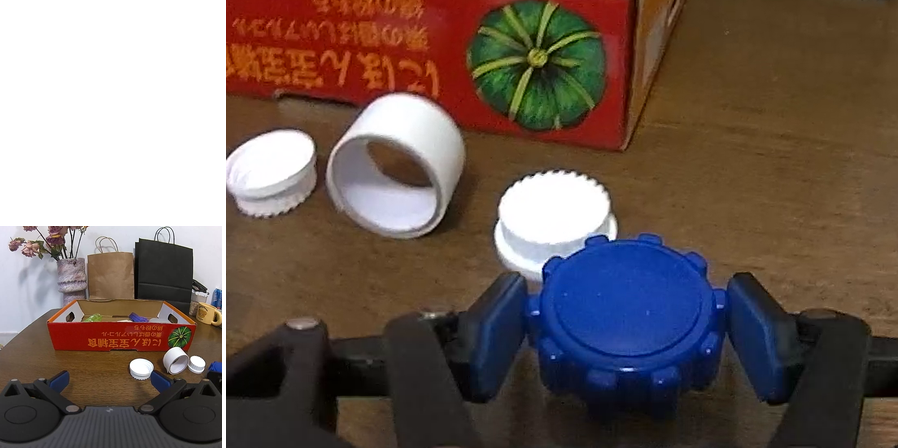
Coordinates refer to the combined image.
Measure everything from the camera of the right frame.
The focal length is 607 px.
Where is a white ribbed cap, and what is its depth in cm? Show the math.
Position in the image: (554, 215)
Opposite edges: (496, 250), (604, 187)
Size in the image = √((604 - 496)² + (250 - 187)²) = 125 px
True size ≈ 4.2 cm
Depth = focal length · true size / size in the image = 607 · 4.2 / 125 = 20.4 cm
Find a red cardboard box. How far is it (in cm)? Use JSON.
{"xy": [342, 52], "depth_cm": 25.5}
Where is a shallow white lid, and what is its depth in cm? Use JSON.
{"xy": [269, 170], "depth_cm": 20.8}
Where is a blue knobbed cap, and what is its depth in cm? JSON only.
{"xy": [627, 313], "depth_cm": 13.3}
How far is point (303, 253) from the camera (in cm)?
19.5
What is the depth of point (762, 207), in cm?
23.0
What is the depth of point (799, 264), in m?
0.20
